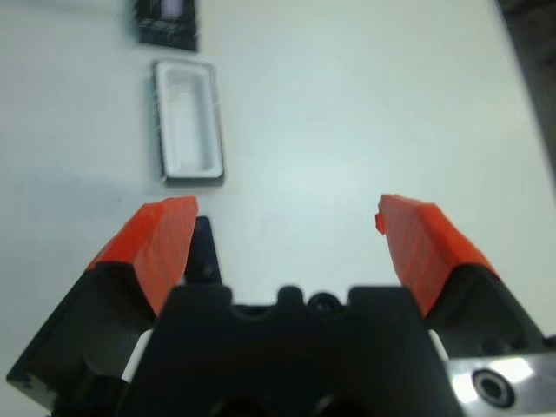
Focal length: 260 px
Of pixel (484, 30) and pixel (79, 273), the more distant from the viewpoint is pixel (484, 30).
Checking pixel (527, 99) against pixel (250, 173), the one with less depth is pixel (250, 173).
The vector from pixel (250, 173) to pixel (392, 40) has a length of 10.6 inches.
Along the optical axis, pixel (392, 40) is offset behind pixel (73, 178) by 5.4 inches.
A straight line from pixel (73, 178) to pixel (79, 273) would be 2.8 inches long.
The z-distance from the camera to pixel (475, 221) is 12.9 inches.
